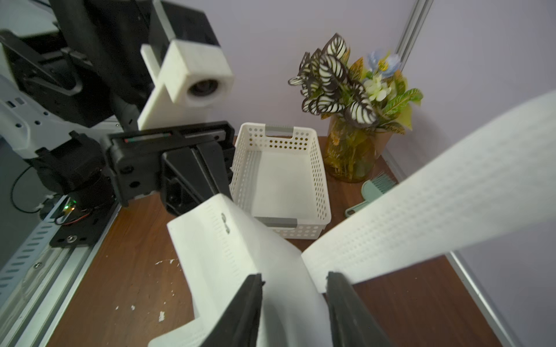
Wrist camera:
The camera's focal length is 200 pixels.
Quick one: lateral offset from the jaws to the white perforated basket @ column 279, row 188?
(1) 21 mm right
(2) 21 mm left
2
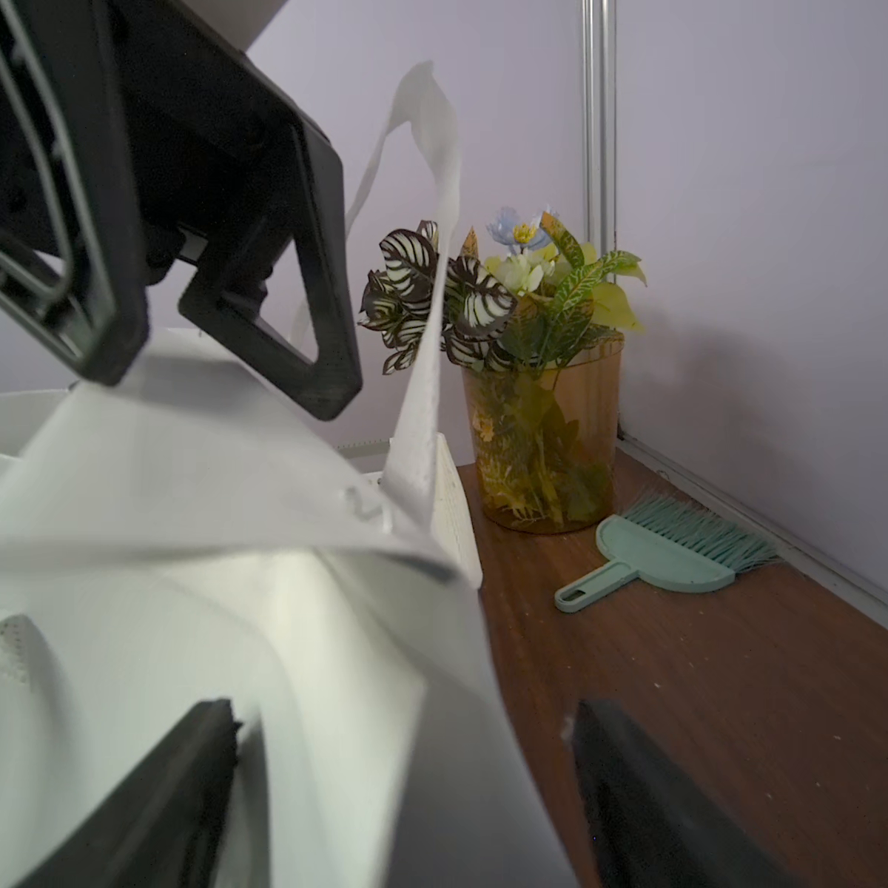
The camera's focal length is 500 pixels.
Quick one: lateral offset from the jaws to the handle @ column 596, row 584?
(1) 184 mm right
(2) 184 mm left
1
